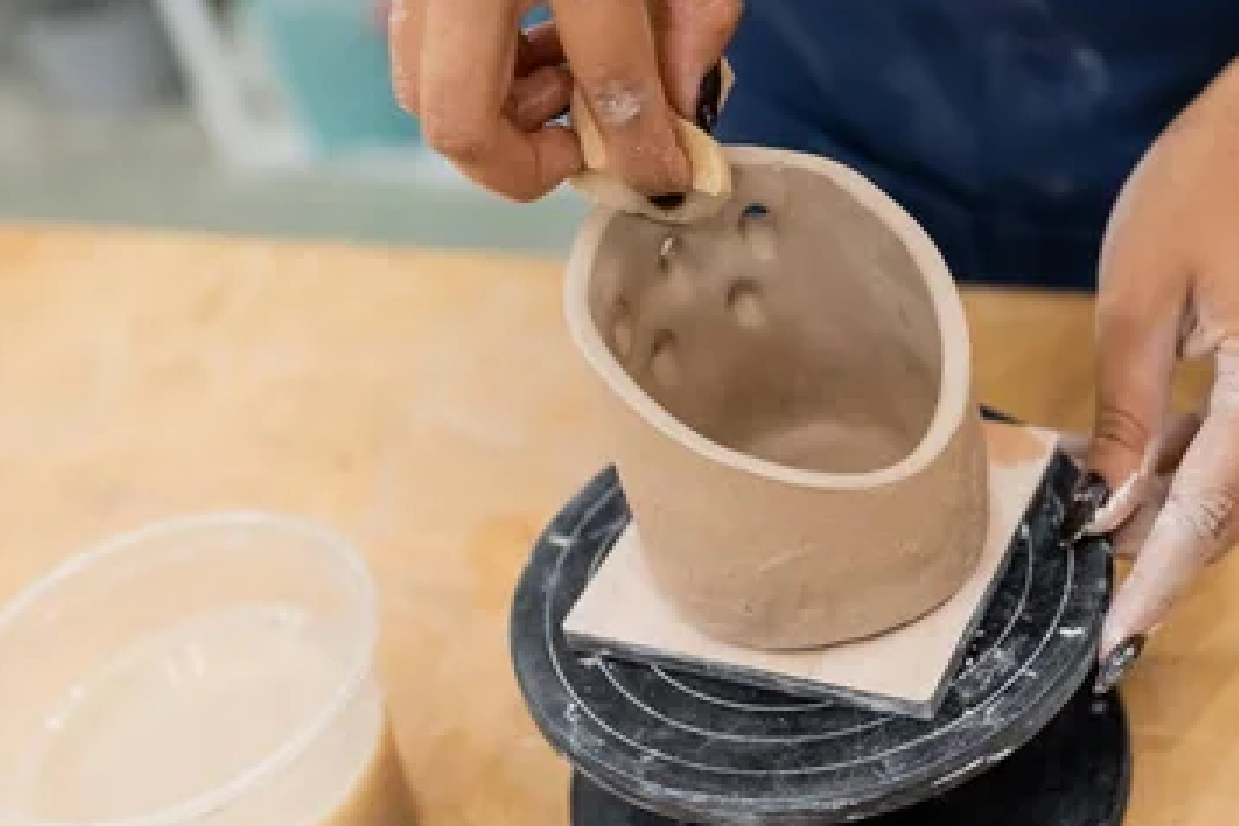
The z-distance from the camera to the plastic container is 84 centimetres.
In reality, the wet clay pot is 10 centimetres wide.
